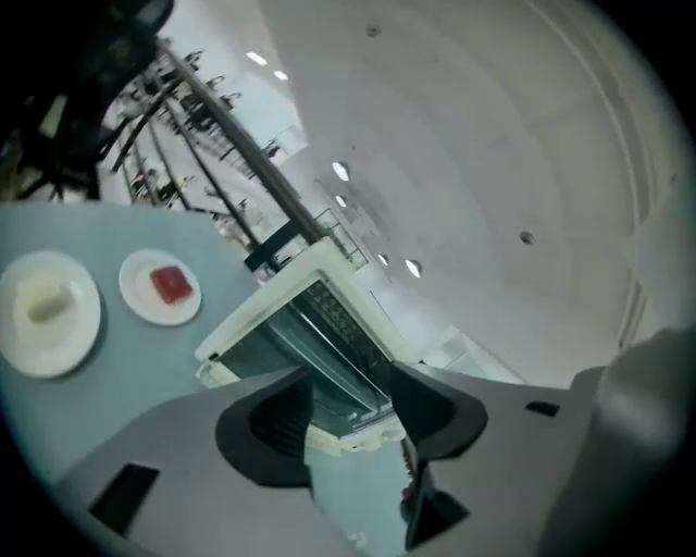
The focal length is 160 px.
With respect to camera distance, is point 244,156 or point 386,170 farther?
point 386,170

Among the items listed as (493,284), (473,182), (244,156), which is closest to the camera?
(244,156)

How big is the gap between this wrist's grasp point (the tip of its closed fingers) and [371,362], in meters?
0.139

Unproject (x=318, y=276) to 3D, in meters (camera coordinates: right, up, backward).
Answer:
(-0.033, 0.006, -0.161)

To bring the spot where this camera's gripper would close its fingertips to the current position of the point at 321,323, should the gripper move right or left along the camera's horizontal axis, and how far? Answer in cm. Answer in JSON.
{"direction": "left", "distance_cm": 4.4}

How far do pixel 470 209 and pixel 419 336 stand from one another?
3.040 m

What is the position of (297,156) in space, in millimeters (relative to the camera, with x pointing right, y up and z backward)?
(-1669, 3968, -4237)

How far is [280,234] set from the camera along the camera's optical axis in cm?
56.3

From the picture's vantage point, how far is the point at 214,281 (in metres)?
0.313

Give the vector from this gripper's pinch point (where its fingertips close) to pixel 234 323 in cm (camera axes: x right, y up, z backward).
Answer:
(-14.1, 0.7, -5.2)

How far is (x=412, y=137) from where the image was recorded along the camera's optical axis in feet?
7.838

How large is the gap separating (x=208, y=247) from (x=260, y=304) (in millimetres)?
354

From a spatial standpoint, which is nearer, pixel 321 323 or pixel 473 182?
pixel 321 323

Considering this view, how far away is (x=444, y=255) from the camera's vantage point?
386.7cm

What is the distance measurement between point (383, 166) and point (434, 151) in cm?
148.2

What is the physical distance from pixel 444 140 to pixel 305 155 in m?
4.196

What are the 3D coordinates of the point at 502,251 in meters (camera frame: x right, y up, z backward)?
(2.773, 0.576, -2.344)

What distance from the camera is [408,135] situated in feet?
7.904

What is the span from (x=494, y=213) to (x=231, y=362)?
11.351 feet

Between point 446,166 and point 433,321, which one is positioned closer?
point 446,166

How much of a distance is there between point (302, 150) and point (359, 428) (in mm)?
6138

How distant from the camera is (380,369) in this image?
0.238m

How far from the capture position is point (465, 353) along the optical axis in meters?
3.788

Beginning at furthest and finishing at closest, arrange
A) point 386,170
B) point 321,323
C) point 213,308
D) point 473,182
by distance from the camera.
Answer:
1. point 386,170
2. point 473,182
3. point 213,308
4. point 321,323

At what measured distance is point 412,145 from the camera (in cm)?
251.7

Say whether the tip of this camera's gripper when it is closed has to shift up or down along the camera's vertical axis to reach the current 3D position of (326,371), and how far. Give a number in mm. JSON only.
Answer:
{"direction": "down", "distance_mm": 78}

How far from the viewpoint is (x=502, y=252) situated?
2354 millimetres
